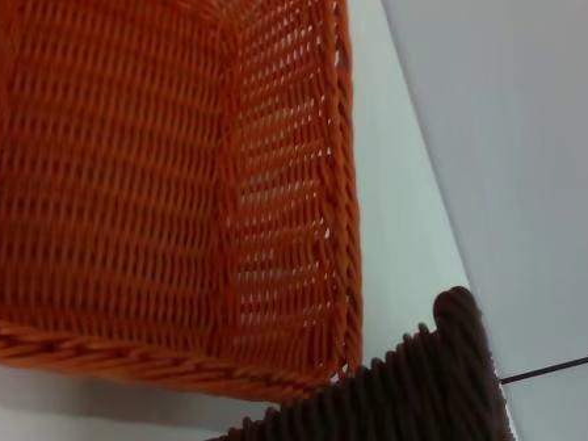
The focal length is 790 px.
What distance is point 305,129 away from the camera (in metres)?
0.45

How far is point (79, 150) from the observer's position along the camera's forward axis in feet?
1.38

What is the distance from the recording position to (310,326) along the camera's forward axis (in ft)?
1.29

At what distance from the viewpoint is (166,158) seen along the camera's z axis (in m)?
0.45

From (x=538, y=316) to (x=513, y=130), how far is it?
0.429ft

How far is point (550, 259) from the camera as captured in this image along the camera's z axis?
53.9 centimetres

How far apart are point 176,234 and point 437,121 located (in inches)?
10.00

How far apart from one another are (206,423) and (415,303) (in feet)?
0.61

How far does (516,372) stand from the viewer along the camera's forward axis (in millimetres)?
565

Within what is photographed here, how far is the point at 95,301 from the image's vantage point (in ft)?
1.31

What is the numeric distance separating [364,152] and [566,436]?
240mm

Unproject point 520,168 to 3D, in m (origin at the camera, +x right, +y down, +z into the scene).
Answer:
(0.157, -0.036, 0.551)

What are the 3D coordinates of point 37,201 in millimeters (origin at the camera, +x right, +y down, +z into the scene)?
(-127, -9, 401)

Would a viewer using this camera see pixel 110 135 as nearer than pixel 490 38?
Yes

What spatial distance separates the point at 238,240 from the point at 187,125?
0.247 ft

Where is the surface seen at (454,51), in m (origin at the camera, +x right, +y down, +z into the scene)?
(0.118, -0.124, 0.588)

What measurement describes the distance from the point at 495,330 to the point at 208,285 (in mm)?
242

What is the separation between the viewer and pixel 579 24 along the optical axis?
1.666ft

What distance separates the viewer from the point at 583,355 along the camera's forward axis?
0.52m

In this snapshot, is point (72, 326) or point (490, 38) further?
point (490, 38)
